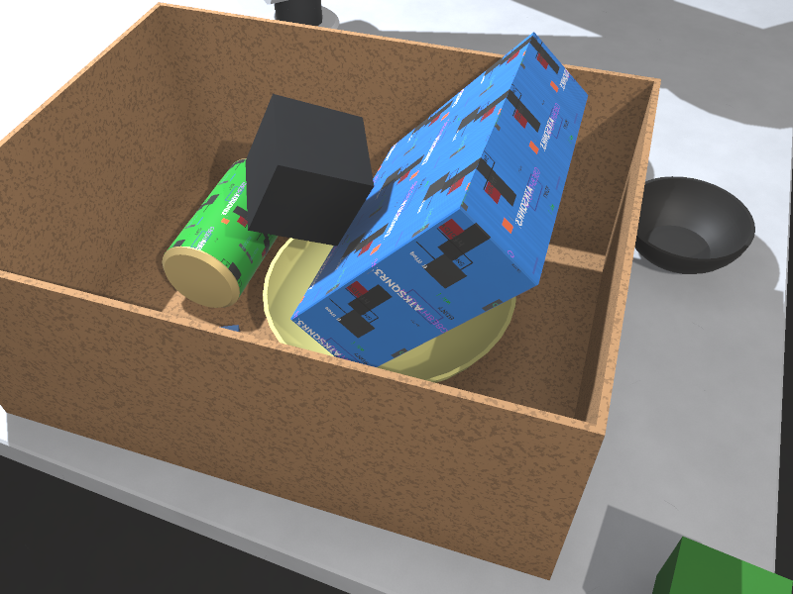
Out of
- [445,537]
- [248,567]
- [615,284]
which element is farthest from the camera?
[248,567]

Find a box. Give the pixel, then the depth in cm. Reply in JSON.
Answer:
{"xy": [452, 214], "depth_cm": 35.7}

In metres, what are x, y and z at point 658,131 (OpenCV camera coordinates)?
(0.271, -0.172, 0.752)

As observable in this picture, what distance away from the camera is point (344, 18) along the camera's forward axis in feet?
3.022

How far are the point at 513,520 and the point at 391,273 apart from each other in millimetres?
153

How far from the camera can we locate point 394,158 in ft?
1.812

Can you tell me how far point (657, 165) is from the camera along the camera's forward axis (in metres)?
0.714

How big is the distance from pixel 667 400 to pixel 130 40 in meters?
0.491

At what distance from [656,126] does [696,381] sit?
32.7 centimetres

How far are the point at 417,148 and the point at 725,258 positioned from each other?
261 mm

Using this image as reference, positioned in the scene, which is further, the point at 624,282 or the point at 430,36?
the point at 430,36

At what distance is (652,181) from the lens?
63.6 cm

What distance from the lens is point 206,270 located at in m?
0.554

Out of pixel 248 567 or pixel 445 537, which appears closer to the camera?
pixel 445 537

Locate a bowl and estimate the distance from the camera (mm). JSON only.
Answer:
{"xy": [692, 226], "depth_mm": 646}

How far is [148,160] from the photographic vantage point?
624 millimetres

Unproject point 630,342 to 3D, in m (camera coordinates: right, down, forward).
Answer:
(0.183, 0.035, 0.568)

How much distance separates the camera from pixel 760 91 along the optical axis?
2.617ft

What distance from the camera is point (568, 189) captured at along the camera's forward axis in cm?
59.6
